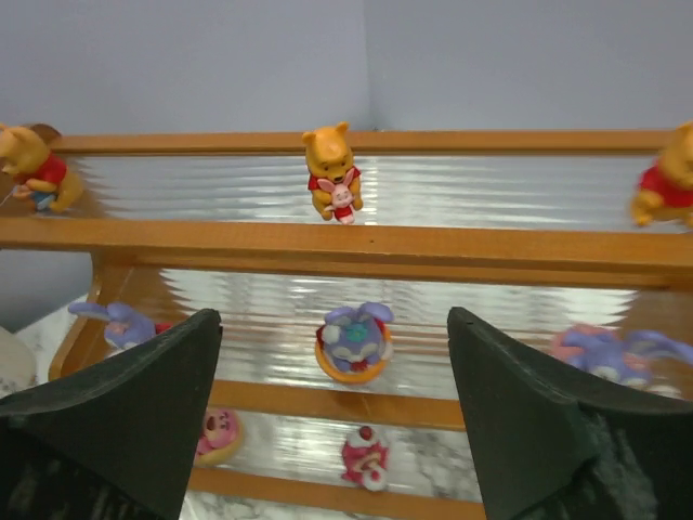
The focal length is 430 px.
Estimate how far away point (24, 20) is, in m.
0.42
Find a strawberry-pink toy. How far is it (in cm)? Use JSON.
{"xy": [342, 197], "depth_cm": 22.2}
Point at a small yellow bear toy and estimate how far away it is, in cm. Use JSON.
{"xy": [332, 172], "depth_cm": 21.3}
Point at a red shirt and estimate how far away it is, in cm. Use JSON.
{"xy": [663, 186], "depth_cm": 19.5}
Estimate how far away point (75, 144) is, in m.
0.30
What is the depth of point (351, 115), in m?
0.76
